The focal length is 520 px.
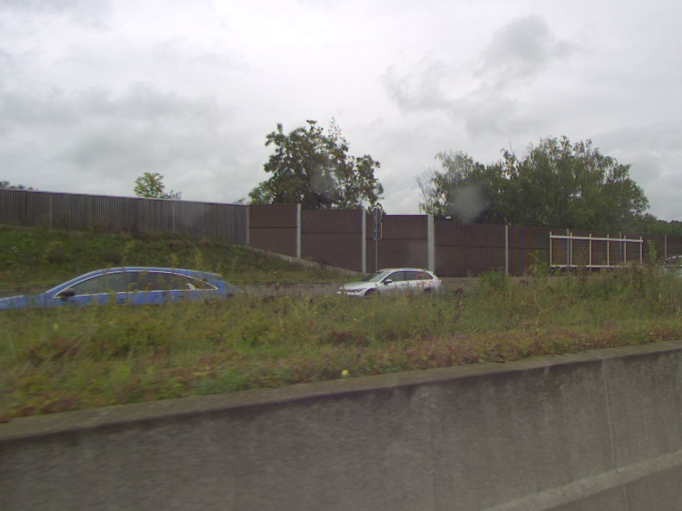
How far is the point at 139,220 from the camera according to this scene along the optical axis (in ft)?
96.4

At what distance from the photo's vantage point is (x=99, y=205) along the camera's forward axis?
28.5 metres

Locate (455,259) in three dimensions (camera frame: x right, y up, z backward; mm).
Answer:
(6962, -215, -31230)

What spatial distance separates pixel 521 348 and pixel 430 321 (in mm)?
1614

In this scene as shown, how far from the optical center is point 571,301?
6366mm

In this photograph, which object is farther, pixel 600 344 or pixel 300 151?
pixel 300 151

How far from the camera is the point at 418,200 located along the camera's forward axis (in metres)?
74.1

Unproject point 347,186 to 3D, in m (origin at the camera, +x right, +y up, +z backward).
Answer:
(0.58, 5.03, -39.27)

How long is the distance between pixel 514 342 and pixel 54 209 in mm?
28511

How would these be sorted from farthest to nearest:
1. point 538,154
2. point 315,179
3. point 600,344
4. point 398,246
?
point 538,154, point 315,179, point 398,246, point 600,344

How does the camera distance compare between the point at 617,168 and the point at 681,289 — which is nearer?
the point at 681,289

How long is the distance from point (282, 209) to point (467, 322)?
27557mm

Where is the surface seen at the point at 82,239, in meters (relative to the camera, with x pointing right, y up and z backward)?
(-12.76, 0.74, -26.48)

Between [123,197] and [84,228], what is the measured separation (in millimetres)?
2659

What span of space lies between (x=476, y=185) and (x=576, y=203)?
33.4 ft

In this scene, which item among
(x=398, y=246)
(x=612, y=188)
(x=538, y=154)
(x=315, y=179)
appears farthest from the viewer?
(x=538, y=154)

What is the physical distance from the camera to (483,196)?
54497 millimetres

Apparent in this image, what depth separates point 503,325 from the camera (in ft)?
15.7

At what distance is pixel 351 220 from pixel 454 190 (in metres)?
34.0

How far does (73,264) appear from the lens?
24.1 m

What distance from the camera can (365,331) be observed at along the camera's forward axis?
14.0 ft

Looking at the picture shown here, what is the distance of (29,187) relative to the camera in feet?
88.3

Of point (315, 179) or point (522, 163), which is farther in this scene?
point (522, 163)
